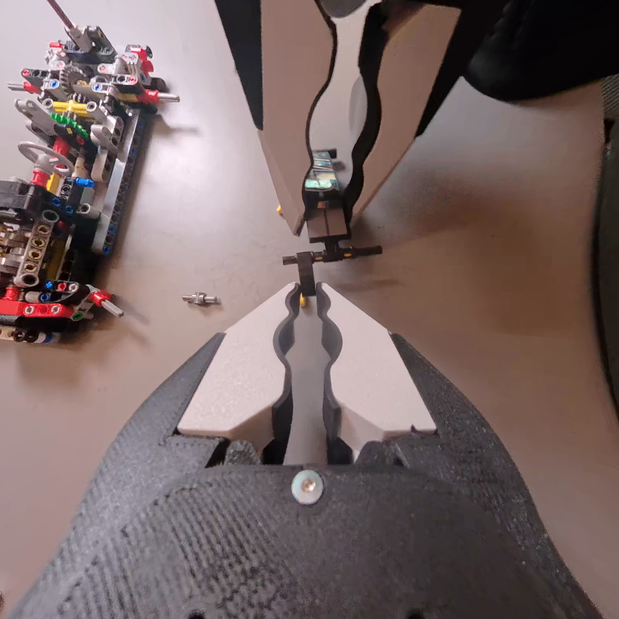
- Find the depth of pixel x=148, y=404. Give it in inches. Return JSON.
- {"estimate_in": 3}
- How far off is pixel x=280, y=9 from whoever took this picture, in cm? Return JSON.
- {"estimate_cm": 8}
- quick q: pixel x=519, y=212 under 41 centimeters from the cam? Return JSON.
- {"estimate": true}
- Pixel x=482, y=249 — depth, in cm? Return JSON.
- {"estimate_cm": 18}
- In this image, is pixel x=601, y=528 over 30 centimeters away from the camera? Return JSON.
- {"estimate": false}
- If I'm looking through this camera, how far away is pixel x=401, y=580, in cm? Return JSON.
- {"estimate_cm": 4}
